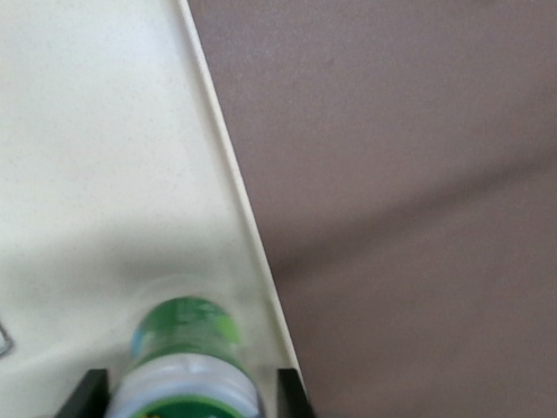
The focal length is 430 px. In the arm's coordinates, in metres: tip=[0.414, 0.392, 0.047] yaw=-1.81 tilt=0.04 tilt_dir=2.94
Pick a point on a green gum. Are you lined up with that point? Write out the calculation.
Green gum: at (183, 415)
Spot straight below the gripper: (195, 384)
Gap right in the picture ≈ -0.001 m
Gap up in the picture ≈ 0.005 m (measured parallel to the ground, though from here the point appears below the landing spot)
Picture right, in the arm's axes = (cos(yaw), sin(yaw)) = (cos(-1.81), sin(-1.81)) = (-0.237, -0.972)
Picture up, in the arm's axes = (-sin(yaw), cos(yaw)) = (0.972, -0.237)
Move = gap right * picture right + gap up * picture up = -0.001 * (-0.237, -0.972) + 0.005 * (0.972, -0.237) = (0.005, 0.000) m
Target = tip + move = (0.414, 0.392) + (0.005, 0.000) = (0.419, 0.392) m
Distance to move = sqrt(0.005^2 + 0.000^2) = 0.005 m
Lined up (within 0.02 m)? 0.005 < 0.02, so yes
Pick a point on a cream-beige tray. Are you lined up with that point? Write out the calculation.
Cream-beige tray: at (83, 167)
Spot straight below the gripper: (195, 384)
Gap right in the picture ≈ -0.050 m
Gap up in the picture ≈ 0.077 m
Picture right, in the arm's axes = (cos(yaw), sin(yaw)) = (cos(-1.81), sin(-1.81)) = (-0.237, -0.972)
Picture up, in the arm's axes = (-sin(yaw), cos(yaw)) = (0.972, -0.237)
Move = gap right * picture right + gap up * picture up = -0.050 * (-0.237, -0.972) + 0.077 * (0.972, -0.237) = (0.087, 0.030) m
Target = tip + move = (0.414, 0.392) + (0.087, 0.030) = (0.501, 0.422) m
Distance to move = sqrt(0.087^2 + 0.030^2) = 0.092 m
Lined up (within 0.02 m)? 0.092 >= 0.02, so no
